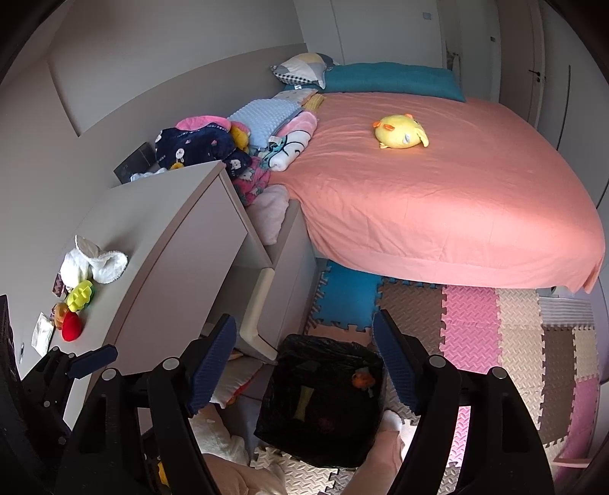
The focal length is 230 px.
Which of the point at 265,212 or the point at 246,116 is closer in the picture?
the point at 265,212

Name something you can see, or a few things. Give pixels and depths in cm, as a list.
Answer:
- bed [438,198]: 61.7 cm
- grey bench [183,244]: 31.8 cm

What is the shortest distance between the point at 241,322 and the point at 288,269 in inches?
9.67

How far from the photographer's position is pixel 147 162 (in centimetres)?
64.2

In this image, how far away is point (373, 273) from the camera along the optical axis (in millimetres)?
924

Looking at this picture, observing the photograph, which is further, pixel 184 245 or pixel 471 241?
pixel 471 241

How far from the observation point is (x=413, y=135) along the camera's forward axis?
28.48 inches

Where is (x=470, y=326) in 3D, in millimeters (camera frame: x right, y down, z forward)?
(681, 285, 748)

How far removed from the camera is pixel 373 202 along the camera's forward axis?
2.260ft

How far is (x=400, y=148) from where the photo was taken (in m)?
0.776

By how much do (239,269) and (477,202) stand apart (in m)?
0.747

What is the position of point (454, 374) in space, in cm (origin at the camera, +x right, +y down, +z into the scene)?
(5.3, 4.2, 6.3)

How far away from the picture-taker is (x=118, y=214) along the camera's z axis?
0.368 metres

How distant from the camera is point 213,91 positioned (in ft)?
2.849

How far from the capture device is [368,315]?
910 mm

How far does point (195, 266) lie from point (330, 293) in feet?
2.412

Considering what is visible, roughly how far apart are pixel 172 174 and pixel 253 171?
0.338 metres

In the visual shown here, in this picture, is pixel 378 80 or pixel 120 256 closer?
pixel 120 256
